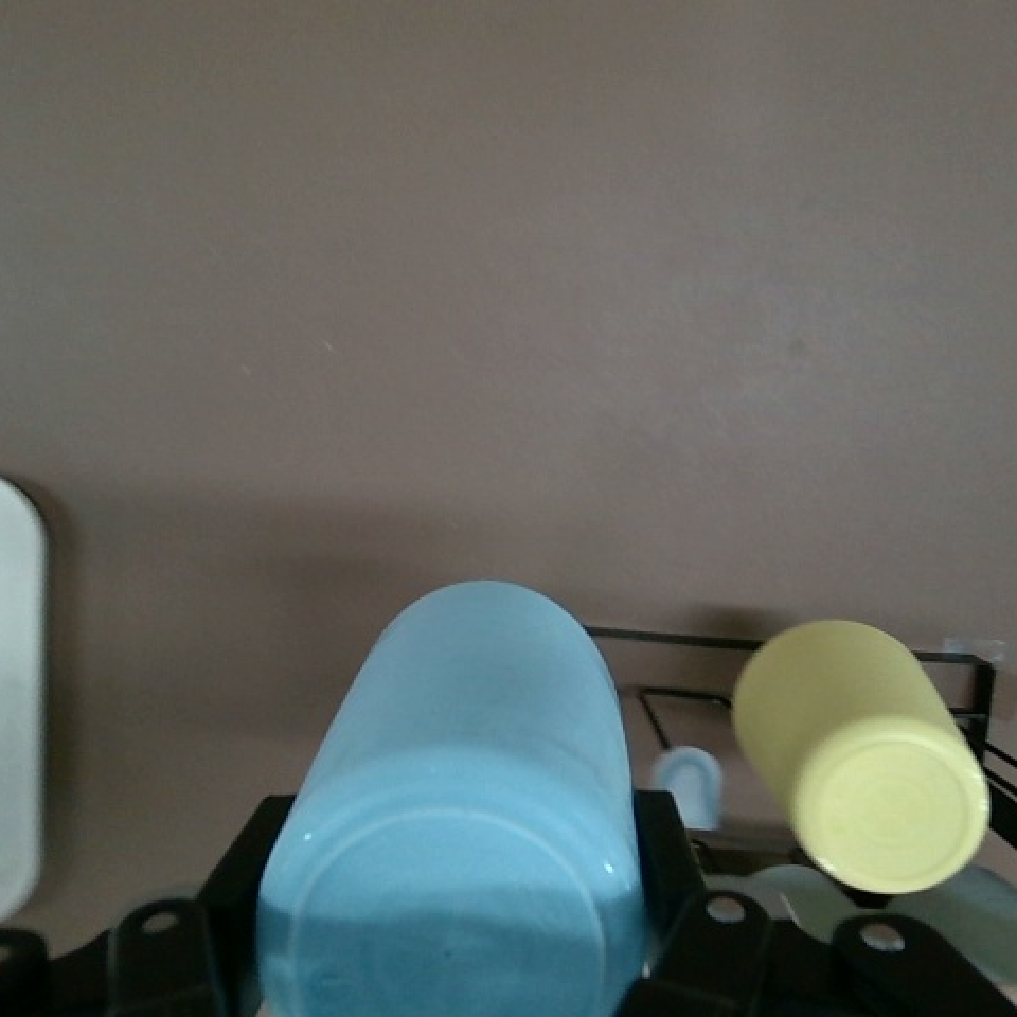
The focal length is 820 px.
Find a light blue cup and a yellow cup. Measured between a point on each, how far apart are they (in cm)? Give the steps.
Light blue cup: pixel (452, 873), depth ≈ 11.3 cm
Yellow cup: pixel (842, 721), depth ≈ 24.8 cm
Offset across the image ≈ 10.8 cm
Depth offset = 24.8 − 11.3 = 13.5 cm
Straight-line distance = √(offset across the image² + depth offset²) = √(10.8² + 13.5²) = 17.3 cm
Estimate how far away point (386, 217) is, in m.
0.374
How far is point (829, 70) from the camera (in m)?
0.374
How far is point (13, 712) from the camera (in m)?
0.390
